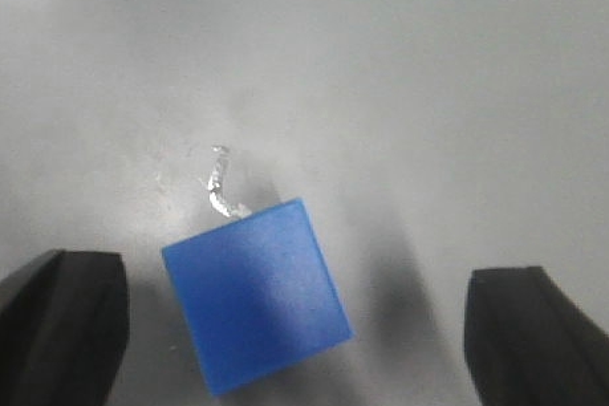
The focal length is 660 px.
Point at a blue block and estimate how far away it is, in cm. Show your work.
Position in the image: (255, 288)
Edge pixels: (228, 224), (282, 366)
Size in the image = sqrt((282 - 228)**2 + (366 - 224)**2) = 152 px
Physical size ~ 3.5 cm
Distance from the camera = focal length * physical size / size in the image = 660 * 3.5 / 152 = 15.2 cm
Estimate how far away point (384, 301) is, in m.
0.191
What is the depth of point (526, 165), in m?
0.204
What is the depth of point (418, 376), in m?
0.189
